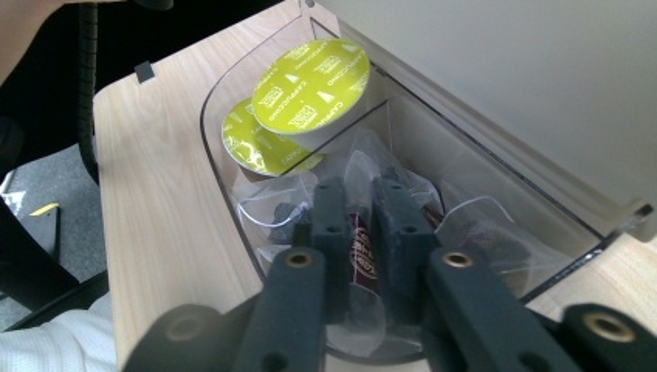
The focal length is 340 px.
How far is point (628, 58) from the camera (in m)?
0.060
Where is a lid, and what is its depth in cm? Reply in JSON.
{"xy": [310, 86], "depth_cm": 13.9}
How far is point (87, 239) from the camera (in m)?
1.204
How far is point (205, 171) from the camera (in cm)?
29.3
